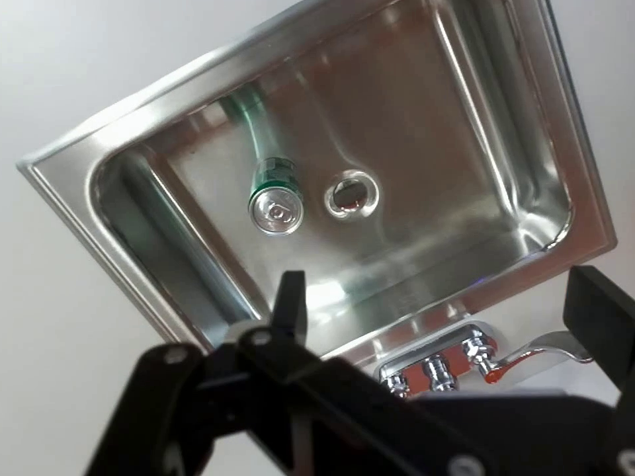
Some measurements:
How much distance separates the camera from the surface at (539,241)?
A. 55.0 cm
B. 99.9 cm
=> A. 55.0 cm
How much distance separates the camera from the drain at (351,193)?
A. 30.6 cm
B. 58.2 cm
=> B. 58.2 cm
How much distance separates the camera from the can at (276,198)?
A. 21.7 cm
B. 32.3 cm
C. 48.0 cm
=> C. 48.0 cm
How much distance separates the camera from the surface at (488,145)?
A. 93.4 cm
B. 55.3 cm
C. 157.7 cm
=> B. 55.3 cm
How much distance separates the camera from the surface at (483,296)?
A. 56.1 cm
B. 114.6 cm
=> A. 56.1 cm
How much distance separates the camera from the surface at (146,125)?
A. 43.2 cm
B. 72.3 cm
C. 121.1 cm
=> A. 43.2 cm
